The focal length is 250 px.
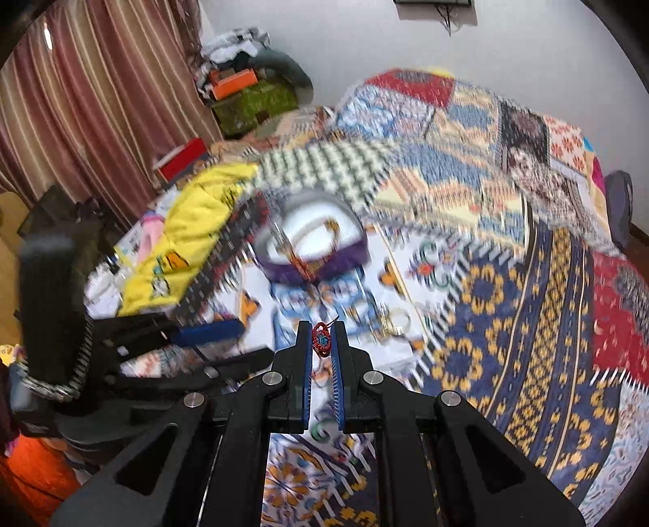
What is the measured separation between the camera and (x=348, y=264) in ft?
0.717

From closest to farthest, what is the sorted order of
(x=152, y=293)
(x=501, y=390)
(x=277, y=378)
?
(x=277, y=378) < (x=501, y=390) < (x=152, y=293)

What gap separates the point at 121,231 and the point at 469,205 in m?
1.952

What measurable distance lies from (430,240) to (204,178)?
1.624ft

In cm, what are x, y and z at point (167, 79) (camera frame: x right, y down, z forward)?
(-105.3, -133.4, 115.0)

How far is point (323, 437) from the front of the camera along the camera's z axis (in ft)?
0.466

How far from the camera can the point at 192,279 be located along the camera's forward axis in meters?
0.412

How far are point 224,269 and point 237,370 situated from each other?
0.161 m

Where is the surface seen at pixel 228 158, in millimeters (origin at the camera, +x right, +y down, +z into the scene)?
(-326, -409, 833)

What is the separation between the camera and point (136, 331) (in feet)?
0.460

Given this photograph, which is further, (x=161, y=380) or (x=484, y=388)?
(x=484, y=388)

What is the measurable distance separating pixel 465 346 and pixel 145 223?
816mm

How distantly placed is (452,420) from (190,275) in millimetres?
473

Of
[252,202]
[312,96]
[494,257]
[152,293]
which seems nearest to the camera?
[494,257]

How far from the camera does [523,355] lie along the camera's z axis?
0.141 metres

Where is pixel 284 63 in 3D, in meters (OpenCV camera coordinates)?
(-0.199, -1.296, 1.189)

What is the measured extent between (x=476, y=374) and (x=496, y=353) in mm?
26

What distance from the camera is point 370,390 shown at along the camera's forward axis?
2.86 inches

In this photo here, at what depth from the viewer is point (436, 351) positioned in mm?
164

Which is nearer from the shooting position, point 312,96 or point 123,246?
point 123,246

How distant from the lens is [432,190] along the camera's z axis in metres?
0.232

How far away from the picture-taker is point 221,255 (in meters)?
0.301
